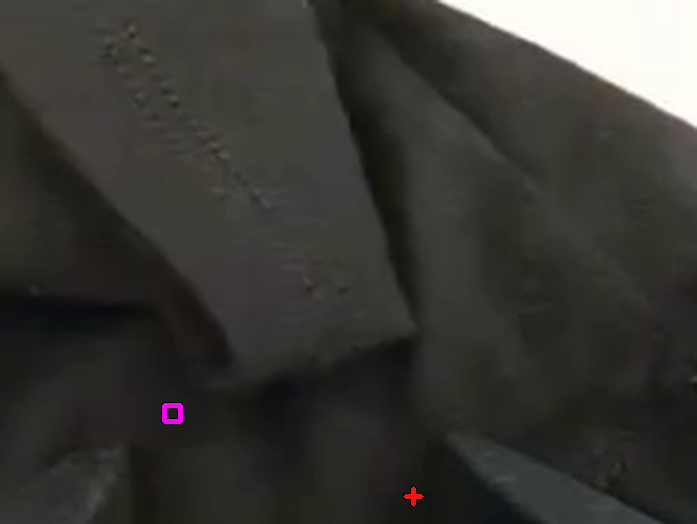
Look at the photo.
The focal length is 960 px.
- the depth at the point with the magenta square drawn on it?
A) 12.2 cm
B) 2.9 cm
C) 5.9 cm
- A
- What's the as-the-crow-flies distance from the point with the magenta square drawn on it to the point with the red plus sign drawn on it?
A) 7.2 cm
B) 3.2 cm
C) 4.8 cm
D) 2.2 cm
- B
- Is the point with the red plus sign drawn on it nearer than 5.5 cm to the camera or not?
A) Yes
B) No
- B
